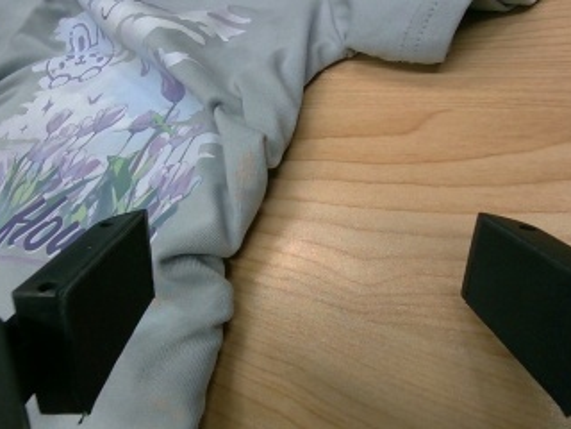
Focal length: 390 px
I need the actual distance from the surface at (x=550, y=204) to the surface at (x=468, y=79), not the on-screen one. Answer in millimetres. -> ~63 millimetres.
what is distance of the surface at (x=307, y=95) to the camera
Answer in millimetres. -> ~182 millimetres.
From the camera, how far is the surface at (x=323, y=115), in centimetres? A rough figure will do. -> ~17 centimetres.
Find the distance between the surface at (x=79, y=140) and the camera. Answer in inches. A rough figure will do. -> ~9 inches.
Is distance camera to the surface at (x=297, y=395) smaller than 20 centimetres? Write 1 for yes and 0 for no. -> 1
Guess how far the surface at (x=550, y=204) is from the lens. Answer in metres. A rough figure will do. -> ~0.12 metres.
